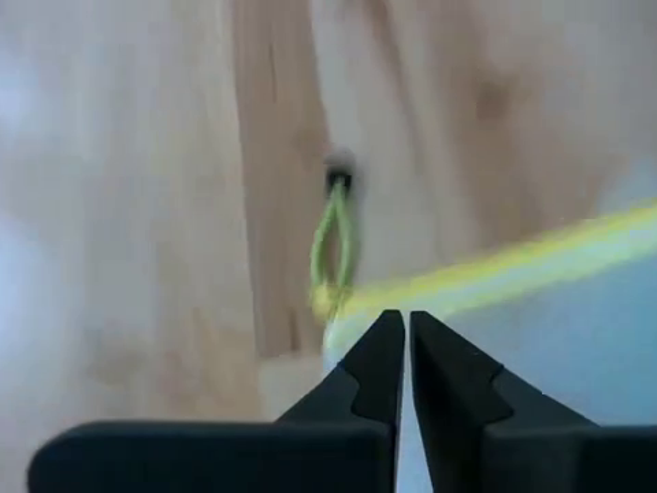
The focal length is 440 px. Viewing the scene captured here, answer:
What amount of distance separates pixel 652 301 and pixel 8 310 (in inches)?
10.44

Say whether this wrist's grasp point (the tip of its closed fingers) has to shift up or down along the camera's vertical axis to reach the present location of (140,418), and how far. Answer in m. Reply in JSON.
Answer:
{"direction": "down", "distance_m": 0.047}

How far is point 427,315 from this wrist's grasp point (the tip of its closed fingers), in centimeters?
1.2

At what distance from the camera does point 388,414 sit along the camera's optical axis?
0.189 ft

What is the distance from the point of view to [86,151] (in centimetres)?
22.4

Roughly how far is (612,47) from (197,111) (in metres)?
0.201

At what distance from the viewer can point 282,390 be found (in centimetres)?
17.2

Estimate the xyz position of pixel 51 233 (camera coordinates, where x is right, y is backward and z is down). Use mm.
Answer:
(-125, -212, -6)

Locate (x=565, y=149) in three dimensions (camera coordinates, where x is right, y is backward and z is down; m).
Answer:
(0.104, -0.185, -0.042)

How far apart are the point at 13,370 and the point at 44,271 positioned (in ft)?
0.138

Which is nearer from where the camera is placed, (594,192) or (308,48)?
(594,192)

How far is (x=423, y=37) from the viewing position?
8.50 inches

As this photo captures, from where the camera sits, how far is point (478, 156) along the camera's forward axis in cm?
19.1

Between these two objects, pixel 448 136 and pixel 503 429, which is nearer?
pixel 503 429

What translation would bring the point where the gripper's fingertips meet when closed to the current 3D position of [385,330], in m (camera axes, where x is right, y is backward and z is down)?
(-0.009, 0.019, -0.003)

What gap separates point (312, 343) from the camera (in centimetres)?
17.6

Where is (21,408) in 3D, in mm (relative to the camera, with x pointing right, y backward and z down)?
(-122, -187, 65)

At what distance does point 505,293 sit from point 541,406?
11.7 cm

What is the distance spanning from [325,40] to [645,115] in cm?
15.5

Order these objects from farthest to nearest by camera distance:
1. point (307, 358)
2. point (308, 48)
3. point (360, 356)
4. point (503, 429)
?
point (308, 48)
point (307, 358)
point (360, 356)
point (503, 429)

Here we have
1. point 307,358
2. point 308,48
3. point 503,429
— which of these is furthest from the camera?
point 308,48

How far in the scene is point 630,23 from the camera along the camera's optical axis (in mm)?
201

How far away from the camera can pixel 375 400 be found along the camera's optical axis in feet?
0.201

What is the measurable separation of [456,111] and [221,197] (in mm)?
114

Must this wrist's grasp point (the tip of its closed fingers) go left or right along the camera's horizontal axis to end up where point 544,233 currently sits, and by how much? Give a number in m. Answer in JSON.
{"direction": "right", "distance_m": 0.068}

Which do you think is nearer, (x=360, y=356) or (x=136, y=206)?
(x=360, y=356)

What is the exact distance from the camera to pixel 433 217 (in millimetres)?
185
